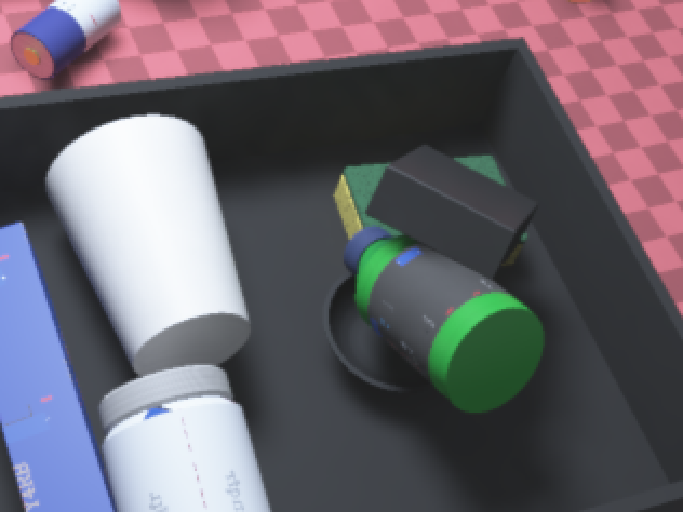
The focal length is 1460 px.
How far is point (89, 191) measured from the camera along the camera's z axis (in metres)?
0.734

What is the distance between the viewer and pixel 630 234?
804mm

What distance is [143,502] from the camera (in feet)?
2.122

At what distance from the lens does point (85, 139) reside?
74.2cm

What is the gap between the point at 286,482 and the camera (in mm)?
745

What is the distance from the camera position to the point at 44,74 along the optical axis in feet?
2.792

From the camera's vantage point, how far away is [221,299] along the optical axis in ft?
2.338

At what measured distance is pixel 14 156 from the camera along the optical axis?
781 millimetres

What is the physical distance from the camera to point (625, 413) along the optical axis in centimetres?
82.3

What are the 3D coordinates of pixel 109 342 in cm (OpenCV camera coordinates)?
(-11.9, 4.4, 76.6)
